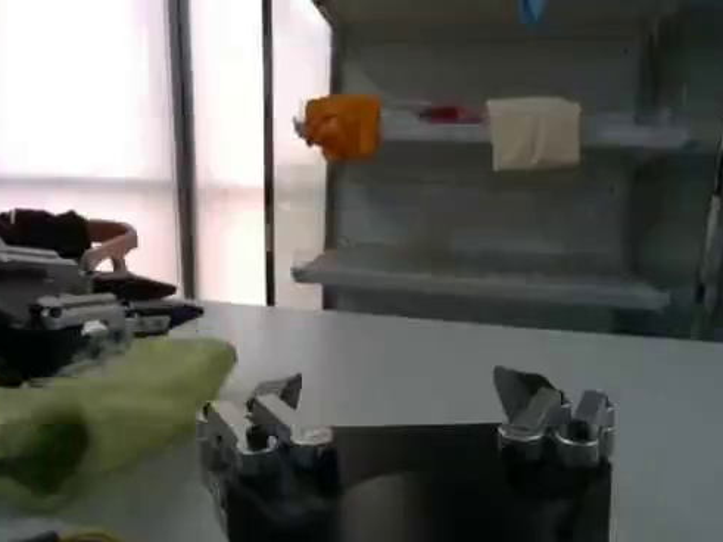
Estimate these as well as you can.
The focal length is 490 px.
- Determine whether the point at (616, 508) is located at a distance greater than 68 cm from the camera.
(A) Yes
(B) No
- B
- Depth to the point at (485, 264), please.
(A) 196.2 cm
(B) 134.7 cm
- B
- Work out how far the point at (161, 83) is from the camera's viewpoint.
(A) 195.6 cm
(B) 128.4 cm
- A
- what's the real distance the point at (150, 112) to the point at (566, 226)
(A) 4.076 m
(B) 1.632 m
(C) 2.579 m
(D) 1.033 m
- B
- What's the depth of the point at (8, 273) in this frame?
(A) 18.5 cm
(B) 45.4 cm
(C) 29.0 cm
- C
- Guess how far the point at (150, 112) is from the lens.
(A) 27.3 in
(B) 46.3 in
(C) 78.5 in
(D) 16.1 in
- C
